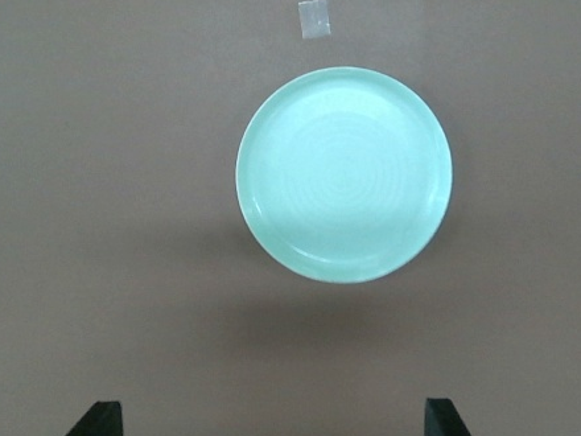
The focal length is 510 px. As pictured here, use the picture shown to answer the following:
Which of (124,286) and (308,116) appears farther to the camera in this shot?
(124,286)

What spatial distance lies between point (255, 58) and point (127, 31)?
11.2 cm

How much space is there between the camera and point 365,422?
0.491 m

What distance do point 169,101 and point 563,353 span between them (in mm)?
427

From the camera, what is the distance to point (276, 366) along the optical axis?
48.6cm

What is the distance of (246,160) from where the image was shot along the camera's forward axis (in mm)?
447

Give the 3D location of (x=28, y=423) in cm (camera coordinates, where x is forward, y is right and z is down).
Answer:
(51.1, -25.9, 20.3)

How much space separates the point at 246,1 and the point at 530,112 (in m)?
0.259

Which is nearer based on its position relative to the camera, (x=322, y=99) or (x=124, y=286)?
(x=322, y=99)

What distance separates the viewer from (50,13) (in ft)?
1.438

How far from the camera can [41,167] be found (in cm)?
46.3

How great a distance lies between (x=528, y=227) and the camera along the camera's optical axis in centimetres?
44.9

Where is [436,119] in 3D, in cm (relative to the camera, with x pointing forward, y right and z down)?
(42.7, 12.3, -8.3)

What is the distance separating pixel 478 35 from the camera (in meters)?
0.422

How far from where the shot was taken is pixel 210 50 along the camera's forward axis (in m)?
0.437

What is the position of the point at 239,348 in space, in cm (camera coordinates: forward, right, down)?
(48.5, -4.8, 12.3)

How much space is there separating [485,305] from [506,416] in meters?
0.115

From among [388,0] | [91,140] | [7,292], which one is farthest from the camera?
[7,292]

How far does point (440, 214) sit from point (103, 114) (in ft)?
1.008

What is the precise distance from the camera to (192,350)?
0.488 meters

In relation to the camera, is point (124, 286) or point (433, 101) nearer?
point (433, 101)

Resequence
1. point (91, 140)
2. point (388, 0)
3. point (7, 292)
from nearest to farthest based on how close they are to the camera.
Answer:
point (388, 0) < point (91, 140) < point (7, 292)

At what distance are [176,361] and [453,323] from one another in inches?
10.38
